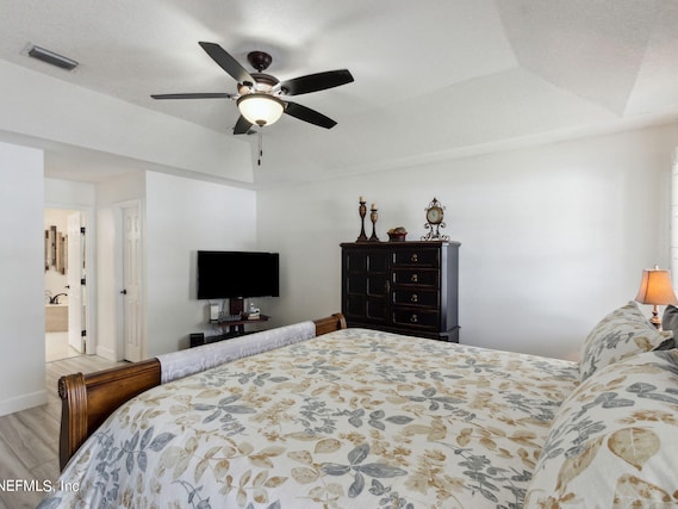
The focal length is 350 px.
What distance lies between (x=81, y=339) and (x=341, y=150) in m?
4.43

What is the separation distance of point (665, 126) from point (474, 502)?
3.55 meters

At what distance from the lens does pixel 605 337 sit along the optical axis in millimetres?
1498

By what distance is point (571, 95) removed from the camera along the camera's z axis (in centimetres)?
277

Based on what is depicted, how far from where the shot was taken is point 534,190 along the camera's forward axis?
11.4 feet

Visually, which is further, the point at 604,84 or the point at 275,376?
the point at 604,84

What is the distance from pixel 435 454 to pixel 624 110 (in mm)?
2984

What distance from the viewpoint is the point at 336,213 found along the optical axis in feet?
15.5

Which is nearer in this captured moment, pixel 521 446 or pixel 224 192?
pixel 521 446

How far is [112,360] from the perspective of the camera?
4.60 meters

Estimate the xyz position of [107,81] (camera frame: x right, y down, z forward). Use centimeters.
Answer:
(-188, -140, 282)

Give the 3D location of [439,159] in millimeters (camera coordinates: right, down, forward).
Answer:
(1079, -1032, 3877)

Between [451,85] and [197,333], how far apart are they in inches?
162

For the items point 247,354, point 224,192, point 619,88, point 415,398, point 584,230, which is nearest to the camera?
point 415,398

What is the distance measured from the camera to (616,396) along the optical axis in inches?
34.4

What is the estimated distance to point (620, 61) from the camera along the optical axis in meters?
2.27

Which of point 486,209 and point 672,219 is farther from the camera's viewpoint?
point 486,209

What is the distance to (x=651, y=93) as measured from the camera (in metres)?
2.49

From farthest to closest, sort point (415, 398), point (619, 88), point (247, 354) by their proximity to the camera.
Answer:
point (619, 88) → point (247, 354) → point (415, 398)

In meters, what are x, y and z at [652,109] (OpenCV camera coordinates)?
(2.29, -1.06, 2.66)

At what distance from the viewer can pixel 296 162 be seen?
4501mm

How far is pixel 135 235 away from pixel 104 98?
1.86m

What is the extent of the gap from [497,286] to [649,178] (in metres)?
1.50
